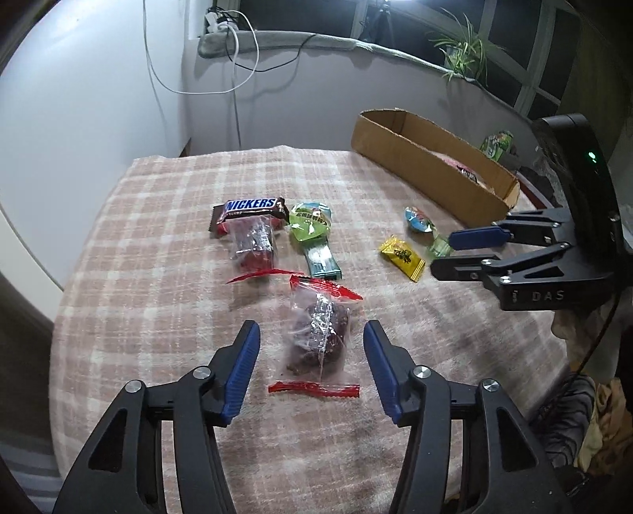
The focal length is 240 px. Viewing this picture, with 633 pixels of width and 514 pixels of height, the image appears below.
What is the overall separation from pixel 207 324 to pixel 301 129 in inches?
26.27

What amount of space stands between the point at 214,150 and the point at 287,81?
30.4 centimetres

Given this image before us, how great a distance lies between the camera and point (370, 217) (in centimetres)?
24.7

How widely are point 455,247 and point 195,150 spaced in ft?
2.431

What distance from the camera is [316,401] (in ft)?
0.434

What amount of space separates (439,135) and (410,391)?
44.7 cm

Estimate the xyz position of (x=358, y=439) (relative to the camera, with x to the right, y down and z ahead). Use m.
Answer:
(0.028, 0.108, 0.118)

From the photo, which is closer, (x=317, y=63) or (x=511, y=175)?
(x=511, y=175)

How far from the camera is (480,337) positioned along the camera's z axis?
6.68 inches

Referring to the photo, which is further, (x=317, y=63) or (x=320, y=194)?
(x=317, y=63)

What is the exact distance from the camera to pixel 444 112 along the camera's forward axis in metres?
0.634

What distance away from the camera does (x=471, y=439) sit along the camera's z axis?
0.046m

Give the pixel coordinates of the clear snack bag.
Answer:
(319,336)

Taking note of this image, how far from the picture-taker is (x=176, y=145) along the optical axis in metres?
0.489

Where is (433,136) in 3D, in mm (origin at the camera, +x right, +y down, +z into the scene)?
(225, -235, 366)

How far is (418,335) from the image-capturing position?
168 mm

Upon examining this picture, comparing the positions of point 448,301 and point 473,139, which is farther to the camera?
point 473,139

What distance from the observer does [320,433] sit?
119 mm
